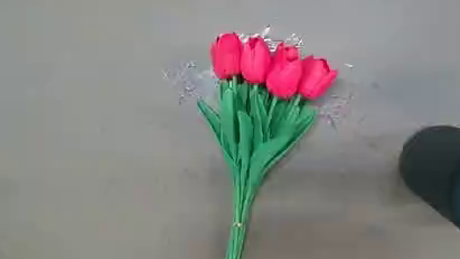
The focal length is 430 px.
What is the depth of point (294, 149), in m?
0.549
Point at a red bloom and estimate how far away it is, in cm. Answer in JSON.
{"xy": [318, 76], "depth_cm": 50.6}
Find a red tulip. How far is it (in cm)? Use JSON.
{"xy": [256, 54], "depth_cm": 50.5}
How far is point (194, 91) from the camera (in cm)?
54.3
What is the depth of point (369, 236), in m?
0.563
